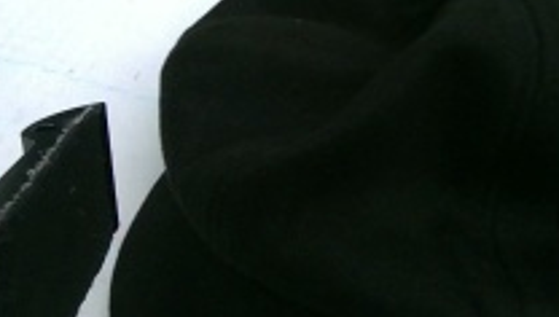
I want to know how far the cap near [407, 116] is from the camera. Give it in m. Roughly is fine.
0.17 metres.

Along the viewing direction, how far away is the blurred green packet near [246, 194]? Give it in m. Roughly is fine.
Not visible.

